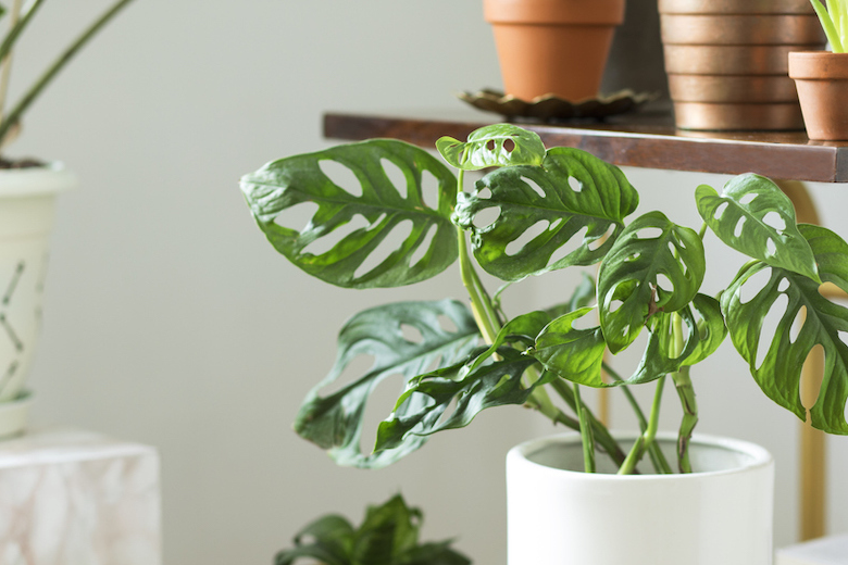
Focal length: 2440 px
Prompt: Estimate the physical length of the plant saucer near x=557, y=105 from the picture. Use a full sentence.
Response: Measured along its longest side, the plant saucer near x=557, y=105 is about 0.13 metres.

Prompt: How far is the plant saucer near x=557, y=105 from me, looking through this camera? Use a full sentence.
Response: The image puts the plant saucer near x=557, y=105 at a depth of 1.63 metres.

